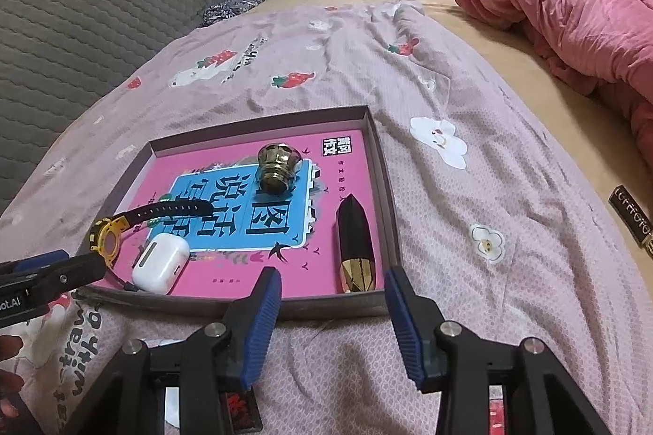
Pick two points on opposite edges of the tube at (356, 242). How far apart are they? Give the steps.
Actual size ≈ 2.3 cm
Endpoints: (338, 244), (371, 242)
Size in pixels = √((371 - 338)² + (244 - 242)²) = 33 px
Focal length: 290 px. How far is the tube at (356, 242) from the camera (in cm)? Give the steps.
Depth = focal length × actual size / size in pixels = 290 × 2.3 / 33 = 20.2 cm
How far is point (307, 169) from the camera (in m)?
0.29
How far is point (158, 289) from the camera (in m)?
0.19
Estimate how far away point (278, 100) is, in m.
0.40
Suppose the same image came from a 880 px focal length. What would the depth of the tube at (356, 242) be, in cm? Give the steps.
Depth = focal length × actual size / size in pixels = 880 × 2.3 / 33 = 61.3 cm
